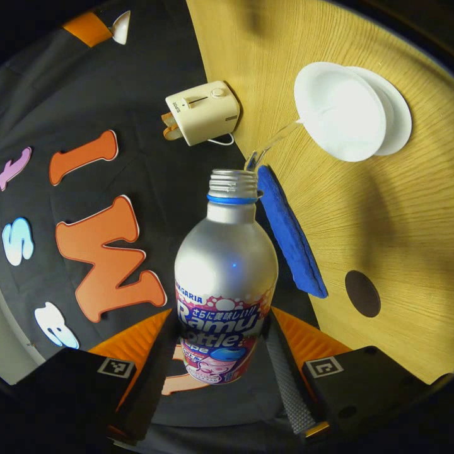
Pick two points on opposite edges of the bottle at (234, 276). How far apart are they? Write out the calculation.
True size ≈ 5.2 cm
Edge pixels: (174, 276), (277, 276)
Apparent size = 277 − 174 = 103 px
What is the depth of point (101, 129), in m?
0.507
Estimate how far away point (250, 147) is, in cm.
49.3
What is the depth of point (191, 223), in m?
0.565
